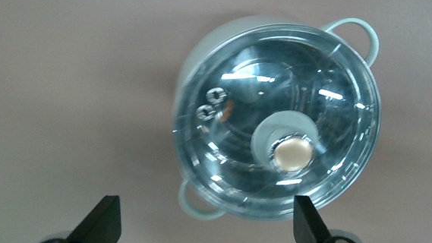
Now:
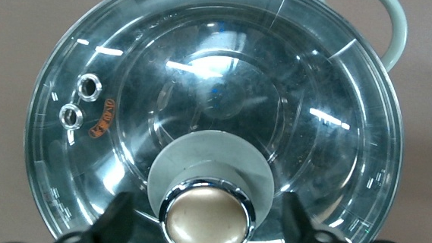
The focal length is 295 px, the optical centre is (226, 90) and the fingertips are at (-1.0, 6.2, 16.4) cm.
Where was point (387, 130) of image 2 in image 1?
[371, 99]
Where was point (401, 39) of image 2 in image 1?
[375, 49]
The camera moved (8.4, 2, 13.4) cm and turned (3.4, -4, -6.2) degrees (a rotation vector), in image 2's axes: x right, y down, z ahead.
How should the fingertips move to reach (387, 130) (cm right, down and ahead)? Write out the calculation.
In image 1: (371, 99)
Lens distortion: small
Corrected for the turn = (371, 99) rotated by (-3.4, 4, 6.2) degrees = (395, 135)
Disparity in x = 395 − 387 = 8 px, too small to triangulate
Estimated depth ≈ 16.6 cm
Right of the camera = (x − centre x) × depth / focal length = (387 − 226) × 16.6 / 295 = 9.1 cm
Down from the camera = (y − centre y) × depth / focal length = (130 − 90) × 16.6 / 295 = 2.3 cm
Offset = (right, down, depth) − fingertips = (9.1, 2.3, 16.6) − (-1.0, 6.2, 16.4) = (10.1, -3.9, 0.2) cm
Would closing now pinch that exact spot? no
